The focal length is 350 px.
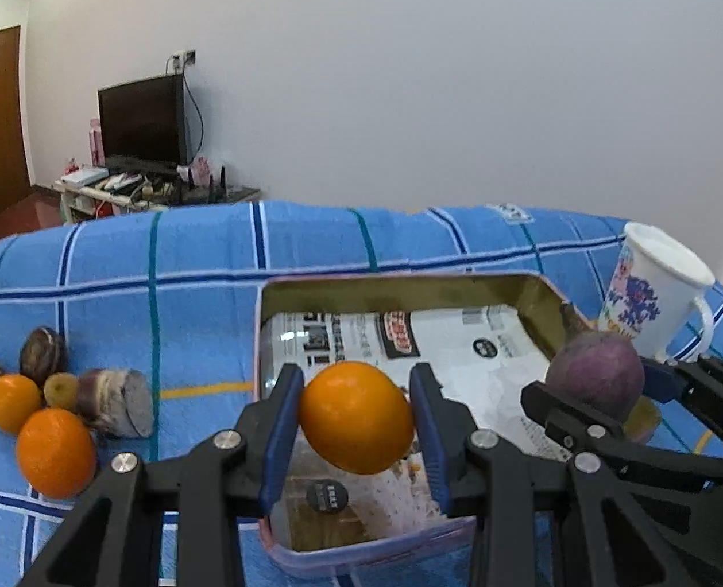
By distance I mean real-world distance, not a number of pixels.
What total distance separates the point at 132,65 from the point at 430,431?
7.419ft

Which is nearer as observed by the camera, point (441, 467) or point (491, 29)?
point (441, 467)

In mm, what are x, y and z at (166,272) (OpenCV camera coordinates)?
(-132, -14, 213)

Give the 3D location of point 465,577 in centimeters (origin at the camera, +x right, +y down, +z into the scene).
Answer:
(4.6, 12.4, 11.1)

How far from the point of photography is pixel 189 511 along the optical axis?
5.2 cm

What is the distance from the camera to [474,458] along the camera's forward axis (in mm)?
72

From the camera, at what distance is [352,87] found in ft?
3.620

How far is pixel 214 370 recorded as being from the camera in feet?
0.650

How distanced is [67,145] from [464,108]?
117.03 inches

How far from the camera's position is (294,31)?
3.447ft

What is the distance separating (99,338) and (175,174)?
1453 millimetres

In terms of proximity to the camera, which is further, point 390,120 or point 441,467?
point 390,120

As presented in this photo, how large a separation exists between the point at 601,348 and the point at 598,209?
45.41 inches

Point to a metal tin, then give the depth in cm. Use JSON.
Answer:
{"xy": [395, 286], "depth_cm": 22.5}

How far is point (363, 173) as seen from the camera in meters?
1.260

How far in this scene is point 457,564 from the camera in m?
0.117

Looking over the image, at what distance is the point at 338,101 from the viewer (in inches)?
45.20
